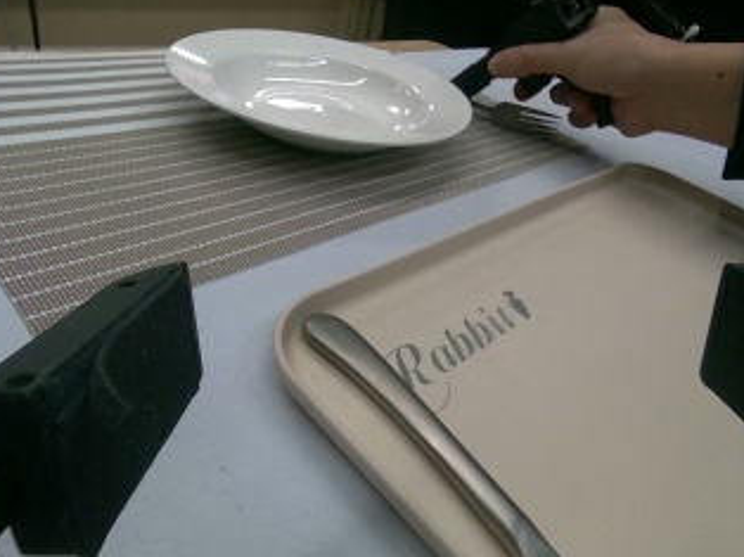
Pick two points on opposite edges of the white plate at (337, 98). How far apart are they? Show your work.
Physical span ≈ 19.9 cm
Opposite edges: (167, 62), (467, 122)
Span in the image = √((467 - 167)² + (122 - 62)²) = 306 px
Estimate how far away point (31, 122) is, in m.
0.300
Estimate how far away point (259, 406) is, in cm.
17.9
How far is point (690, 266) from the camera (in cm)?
32.4
